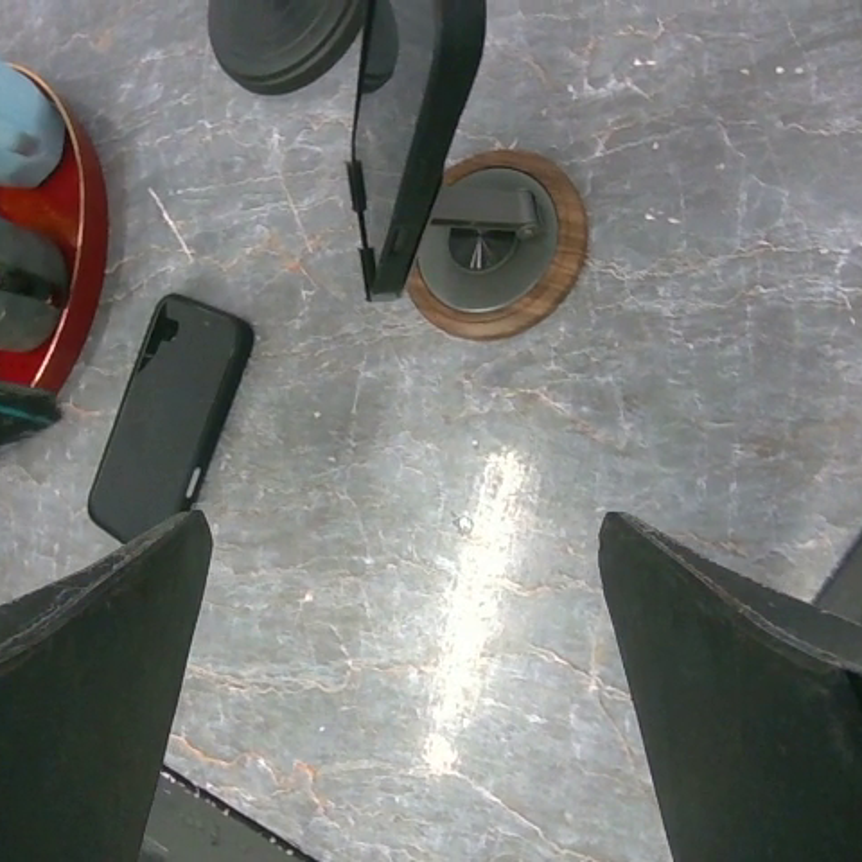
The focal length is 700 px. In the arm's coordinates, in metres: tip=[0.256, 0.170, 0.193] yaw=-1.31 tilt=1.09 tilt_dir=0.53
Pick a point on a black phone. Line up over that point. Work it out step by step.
Black phone: pixel (196, 345)
Going straight down, the gripper lands at: (594, 535)
Offset right in the image: about -0.220 m
Offset up in the image: about 0.113 m
Image right, in the arm's axes = (cos(yaw), sin(yaw)) = (cos(-1.31), sin(-1.31)) = (0.258, -0.966)
Image up, in the arm's axes = (-sin(yaw), cos(yaw)) = (0.966, 0.258)
Move = offset right * image right + offset up * image up = -0.220 * (0.258, -0.966) + 0.113 * (0.966, 0.258) = (0.052, 0.242) m
Goal = tip + move = (0.256, 0.170) + (0.052, 0.242) = (0.308, 0.412) m
Length of the move = sqrt(0.052^2 + 0.242^2) = 0.248 m
Lined up before moving (within 0.02 m)? 0.248 >= 0.02, so no
